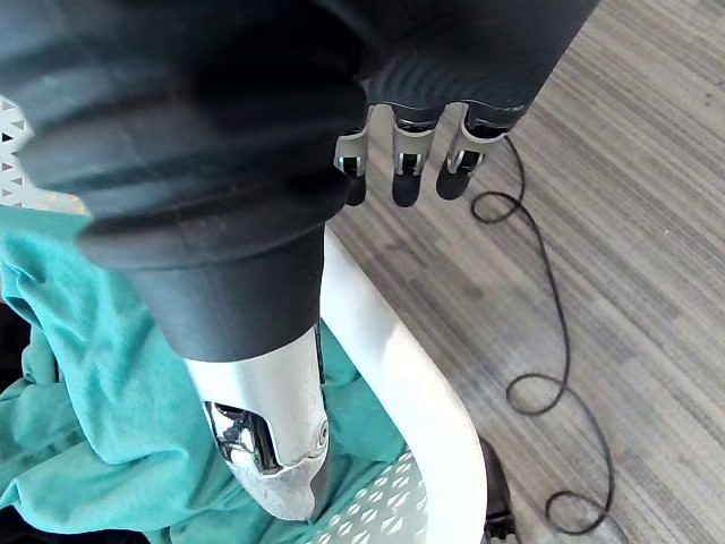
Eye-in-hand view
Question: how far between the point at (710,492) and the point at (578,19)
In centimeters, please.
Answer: About 72.7 cm

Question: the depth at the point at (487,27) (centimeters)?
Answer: About 6.0 cm

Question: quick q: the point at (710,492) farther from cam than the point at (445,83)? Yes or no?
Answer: Yes

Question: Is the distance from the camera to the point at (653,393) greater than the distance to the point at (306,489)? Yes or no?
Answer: Yes

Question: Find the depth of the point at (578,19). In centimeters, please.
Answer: About 6.6 cm

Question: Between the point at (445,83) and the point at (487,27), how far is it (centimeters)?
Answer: About 1.5 cm

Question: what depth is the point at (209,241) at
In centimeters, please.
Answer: About 3.9 cm

